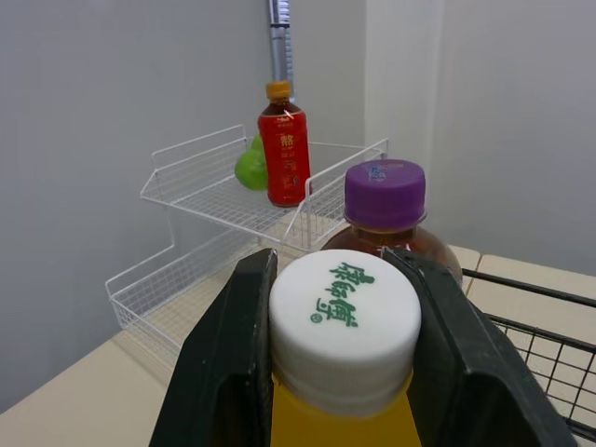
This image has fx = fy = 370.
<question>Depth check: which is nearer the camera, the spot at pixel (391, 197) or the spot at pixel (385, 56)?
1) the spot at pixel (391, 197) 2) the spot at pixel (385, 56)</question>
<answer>1)</answer>
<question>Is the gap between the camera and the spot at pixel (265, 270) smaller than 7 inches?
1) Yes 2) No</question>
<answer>1)</answer>
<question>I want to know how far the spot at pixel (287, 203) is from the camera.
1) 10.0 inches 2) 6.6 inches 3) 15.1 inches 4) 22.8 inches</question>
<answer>3)</answer>
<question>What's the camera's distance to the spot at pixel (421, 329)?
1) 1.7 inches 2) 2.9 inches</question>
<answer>2)</answer>
